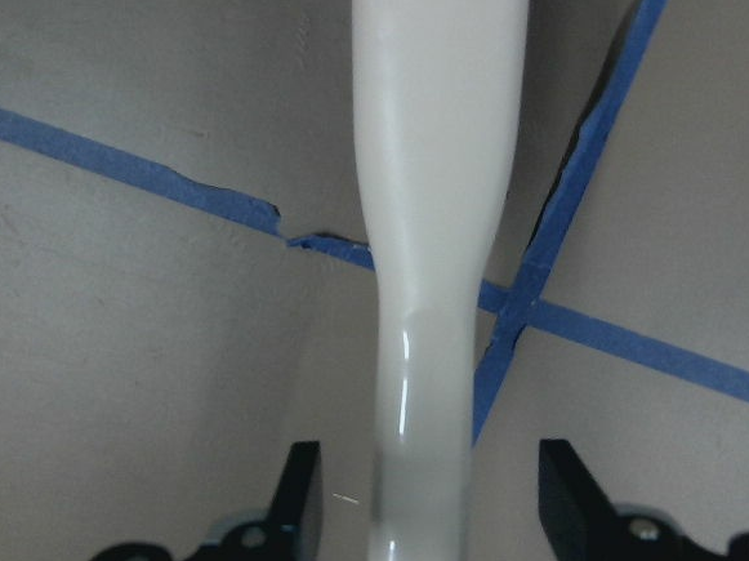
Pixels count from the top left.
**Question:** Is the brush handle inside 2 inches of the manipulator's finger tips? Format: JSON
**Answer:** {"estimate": false}

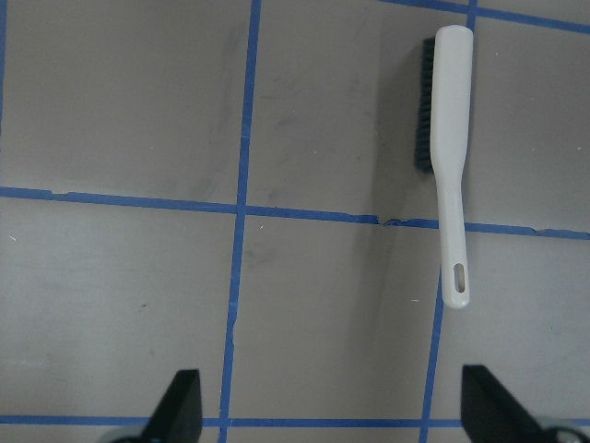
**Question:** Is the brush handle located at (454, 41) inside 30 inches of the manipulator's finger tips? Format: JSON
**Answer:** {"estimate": true}

